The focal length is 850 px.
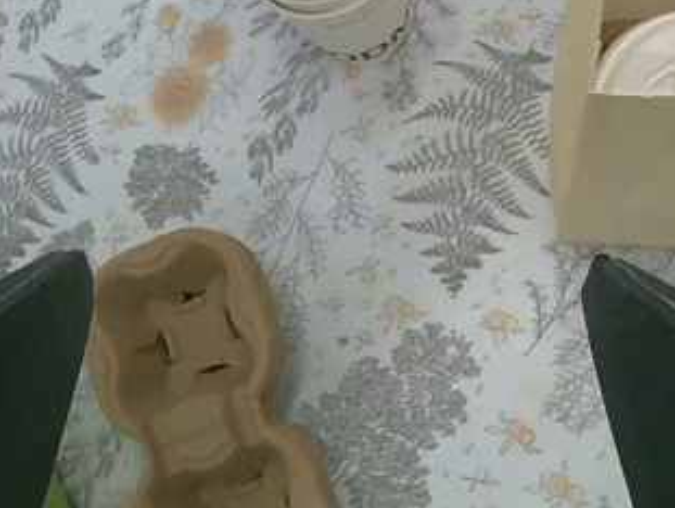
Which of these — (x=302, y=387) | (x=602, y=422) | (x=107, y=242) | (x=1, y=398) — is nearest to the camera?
(x=1, y=398)

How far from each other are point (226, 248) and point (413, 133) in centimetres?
13.9

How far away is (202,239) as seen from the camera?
1.537ft

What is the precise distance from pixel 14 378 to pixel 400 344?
0.40m

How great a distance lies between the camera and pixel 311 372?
0.52m

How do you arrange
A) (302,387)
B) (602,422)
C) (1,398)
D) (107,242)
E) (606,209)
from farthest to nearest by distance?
1. (107,242)
2. (302,387)
3. (602,422)
4. (606,209)
5. (1,398)

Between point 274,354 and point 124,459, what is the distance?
0.459 feet

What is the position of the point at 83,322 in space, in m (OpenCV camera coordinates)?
(-0.045, 0.012, 0.154)

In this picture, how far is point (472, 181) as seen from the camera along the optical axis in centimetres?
50.9

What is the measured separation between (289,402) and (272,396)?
0.04 meters

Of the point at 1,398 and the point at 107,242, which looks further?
the point at 107,242

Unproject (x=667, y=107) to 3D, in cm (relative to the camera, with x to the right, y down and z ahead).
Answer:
(9.4, -4.2, 23.7)

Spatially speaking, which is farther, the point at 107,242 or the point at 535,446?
the point at 107,242

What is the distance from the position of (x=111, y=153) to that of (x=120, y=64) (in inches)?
2.47

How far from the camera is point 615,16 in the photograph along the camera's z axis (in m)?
0.40

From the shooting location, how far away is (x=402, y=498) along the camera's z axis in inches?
19.44

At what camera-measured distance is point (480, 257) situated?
1.647 ft

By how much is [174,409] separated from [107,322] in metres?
0.06

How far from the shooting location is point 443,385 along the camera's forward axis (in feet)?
1.63

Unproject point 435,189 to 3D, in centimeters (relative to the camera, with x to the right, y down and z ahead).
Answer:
(5.9, -3.9, 51.3)

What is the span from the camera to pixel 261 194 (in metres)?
0.54

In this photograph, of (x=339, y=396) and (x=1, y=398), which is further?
(x=339, y=396)

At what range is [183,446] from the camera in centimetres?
45.9
